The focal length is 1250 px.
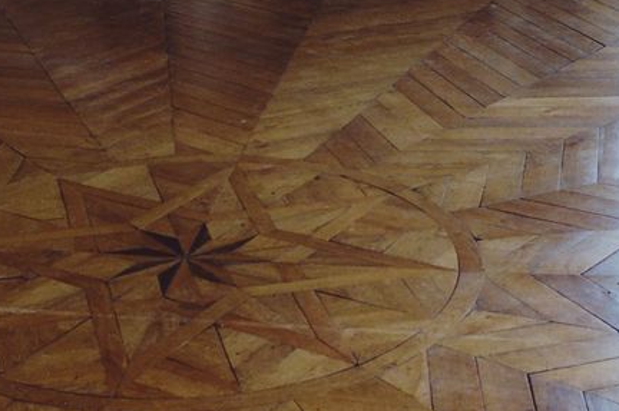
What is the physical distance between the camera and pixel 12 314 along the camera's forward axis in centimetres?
215

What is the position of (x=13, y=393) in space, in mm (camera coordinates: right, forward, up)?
(-460, 1919, -292)

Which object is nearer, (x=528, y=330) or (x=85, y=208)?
(x=528, y=330)

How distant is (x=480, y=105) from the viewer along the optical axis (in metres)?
3.17

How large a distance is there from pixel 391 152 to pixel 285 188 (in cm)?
33

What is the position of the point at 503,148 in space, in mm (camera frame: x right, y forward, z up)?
(445, 2886, 131)

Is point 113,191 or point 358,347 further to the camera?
point 113,191

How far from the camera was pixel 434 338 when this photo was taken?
208 cm

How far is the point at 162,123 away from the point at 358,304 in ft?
3.33

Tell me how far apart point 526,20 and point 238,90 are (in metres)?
1.09

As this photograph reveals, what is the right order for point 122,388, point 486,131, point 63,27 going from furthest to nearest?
point 63,27
point 486,131
point 122,388

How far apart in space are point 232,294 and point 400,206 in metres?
0.51

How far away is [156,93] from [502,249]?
1.19m

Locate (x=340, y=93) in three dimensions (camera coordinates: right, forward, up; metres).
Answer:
(0.08, 3.23, 0.29)

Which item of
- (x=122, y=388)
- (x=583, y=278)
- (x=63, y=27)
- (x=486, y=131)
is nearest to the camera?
(x=122, y=388)

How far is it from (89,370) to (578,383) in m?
0.77

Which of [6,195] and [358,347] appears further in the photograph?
[6,195]

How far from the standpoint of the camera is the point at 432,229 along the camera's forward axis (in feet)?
8.12

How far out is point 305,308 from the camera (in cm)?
217

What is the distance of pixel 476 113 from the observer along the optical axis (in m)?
3.11

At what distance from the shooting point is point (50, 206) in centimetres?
256

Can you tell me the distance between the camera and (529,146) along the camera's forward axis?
114 inches

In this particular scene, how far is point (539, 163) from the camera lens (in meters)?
2.79
